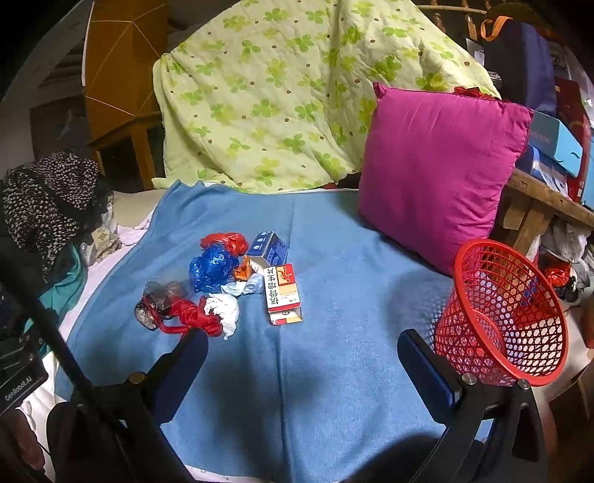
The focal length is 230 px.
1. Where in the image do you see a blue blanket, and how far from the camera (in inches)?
334,371, 11.1 inches
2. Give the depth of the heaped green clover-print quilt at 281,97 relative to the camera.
Around 32.7 inches.
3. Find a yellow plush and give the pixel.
No yellow plush in this image.
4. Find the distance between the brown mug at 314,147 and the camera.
Brown mug not visible.
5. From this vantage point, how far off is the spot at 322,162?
Around 35.0 inches.
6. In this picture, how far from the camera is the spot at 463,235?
Around 12.7 inches.
